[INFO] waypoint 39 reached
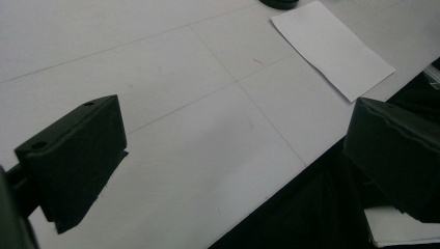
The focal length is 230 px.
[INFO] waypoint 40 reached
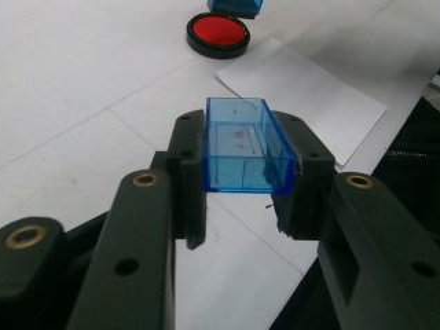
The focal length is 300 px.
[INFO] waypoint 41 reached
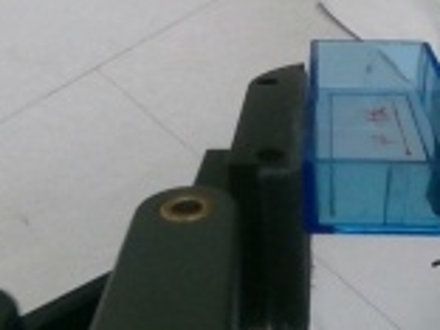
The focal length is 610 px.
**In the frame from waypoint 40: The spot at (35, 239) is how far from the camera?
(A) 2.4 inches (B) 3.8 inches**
A

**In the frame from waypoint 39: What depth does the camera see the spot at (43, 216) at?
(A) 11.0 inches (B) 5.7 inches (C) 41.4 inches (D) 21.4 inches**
B

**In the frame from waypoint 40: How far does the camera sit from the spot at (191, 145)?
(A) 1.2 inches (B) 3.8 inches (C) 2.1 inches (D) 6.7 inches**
B

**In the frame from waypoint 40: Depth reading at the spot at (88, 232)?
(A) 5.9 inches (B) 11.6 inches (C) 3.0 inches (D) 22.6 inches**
C

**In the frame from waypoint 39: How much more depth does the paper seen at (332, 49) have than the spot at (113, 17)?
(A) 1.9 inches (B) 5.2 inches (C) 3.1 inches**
A

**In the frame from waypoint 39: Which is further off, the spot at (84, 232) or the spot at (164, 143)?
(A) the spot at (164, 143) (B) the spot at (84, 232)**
A

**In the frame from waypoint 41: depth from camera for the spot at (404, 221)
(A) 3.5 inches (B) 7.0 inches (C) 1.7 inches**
A

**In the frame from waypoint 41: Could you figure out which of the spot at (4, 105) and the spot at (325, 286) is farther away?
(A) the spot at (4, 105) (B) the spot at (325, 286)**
A

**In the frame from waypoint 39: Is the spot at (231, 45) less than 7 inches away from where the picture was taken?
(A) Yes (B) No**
B

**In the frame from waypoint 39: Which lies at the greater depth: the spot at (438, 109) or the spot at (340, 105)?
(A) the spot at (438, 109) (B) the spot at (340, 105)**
A

